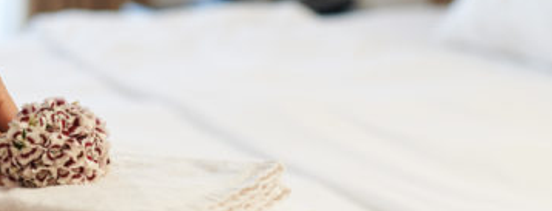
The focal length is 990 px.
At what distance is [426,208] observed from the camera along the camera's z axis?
1.12 m

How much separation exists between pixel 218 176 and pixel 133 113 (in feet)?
2.55

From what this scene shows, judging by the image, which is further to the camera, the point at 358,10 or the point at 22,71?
the point at 358,10

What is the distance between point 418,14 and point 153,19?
2.41 feet

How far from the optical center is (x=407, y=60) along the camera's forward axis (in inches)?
76.5

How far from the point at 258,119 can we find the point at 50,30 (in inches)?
31.3

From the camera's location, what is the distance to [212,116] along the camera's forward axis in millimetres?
1485

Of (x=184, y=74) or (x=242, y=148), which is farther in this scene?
(x=184, y=74)

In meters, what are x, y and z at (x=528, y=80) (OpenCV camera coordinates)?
(0.47, -0.05, 1.81)

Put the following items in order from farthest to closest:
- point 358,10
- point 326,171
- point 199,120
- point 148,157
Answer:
1. point 358,10
2. point 199,120
3. point 326,171
4. point 148,157

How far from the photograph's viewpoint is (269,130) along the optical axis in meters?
1.43

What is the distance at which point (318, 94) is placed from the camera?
163 cm

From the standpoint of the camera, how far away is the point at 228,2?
3.23 metres

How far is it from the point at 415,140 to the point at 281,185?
26.3 inches

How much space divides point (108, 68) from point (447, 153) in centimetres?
75

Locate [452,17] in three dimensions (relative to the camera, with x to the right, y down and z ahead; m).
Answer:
(0.38, -0.19, 2.13)

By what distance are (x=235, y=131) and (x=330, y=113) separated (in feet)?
0.55

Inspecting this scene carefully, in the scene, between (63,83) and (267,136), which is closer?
(267,136)

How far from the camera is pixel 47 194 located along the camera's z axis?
2.26 feet

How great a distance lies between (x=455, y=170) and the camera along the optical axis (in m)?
1.27

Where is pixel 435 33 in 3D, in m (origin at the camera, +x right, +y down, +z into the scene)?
(0.36, -0.16, 2.23)

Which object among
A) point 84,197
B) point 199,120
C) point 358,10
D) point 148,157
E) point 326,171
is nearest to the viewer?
point 84,197

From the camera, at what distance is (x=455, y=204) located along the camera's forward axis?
1.13m
